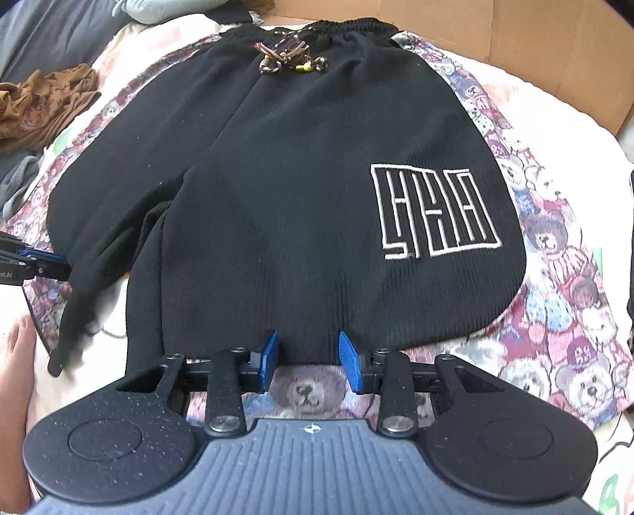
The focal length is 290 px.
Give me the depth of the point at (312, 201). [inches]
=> 7.9 in
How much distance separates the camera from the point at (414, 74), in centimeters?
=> 26.6 cm
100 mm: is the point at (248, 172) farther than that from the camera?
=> yes
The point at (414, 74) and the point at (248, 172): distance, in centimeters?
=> 22.4 cm
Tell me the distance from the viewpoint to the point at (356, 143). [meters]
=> 0.224 m
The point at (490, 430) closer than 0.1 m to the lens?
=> yes
